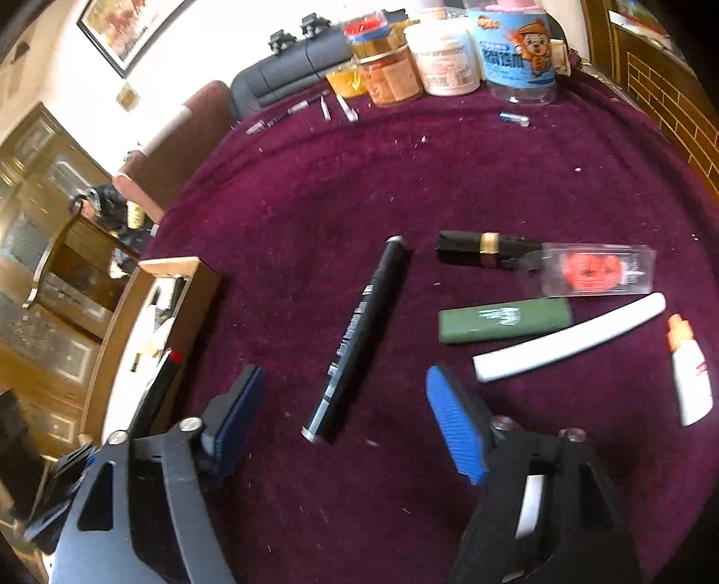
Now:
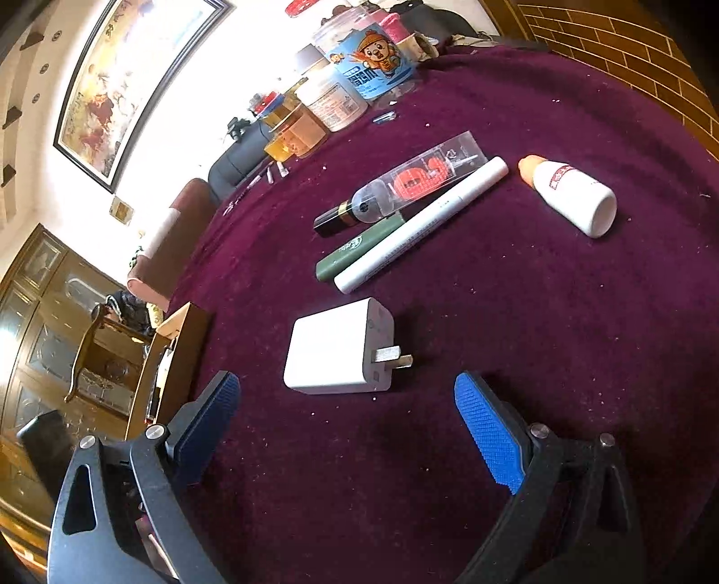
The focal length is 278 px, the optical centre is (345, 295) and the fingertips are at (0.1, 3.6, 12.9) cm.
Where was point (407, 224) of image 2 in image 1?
[575, 329]
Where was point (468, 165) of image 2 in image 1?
[632, 279]
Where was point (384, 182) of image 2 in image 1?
[562, 256]
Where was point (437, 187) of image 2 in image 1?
[606, 292]
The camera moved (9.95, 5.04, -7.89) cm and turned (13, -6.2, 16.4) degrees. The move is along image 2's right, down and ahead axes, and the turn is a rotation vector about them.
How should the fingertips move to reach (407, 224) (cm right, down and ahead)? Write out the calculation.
In image 1: (575, 329)
Lens distortion: too large to triangulate
Depth by eye ≈ 17.3 cm
Right of the camera ≈ 4.0 cm
Down from the camera ≈ -4.6 cm
From the fingertips = (right, down, depth) − fingertips = (4.0, -4.6, 17.3) − (0.1, 3.6, 12.9) = (3.9, -8.2, 4.4) cm
Would the fingertips close on that exact spot? no
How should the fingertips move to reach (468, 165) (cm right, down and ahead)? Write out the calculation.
In image 1: (632, 279)
Lens distortion: too large to triangulate
Depth by eye ≈ 16.2 cm
Right of the camera ≈ 8.4 cm
Down from the camera ≈ -8.9 cm
From the fingertips = (right, down, depth) − fingertips = (8.4, -8.9, 16.2) − (0.1, 3.6, 12.9) = (8.3, -12.5, 3.3) cm
Would the fingertips close on that exact spot? no
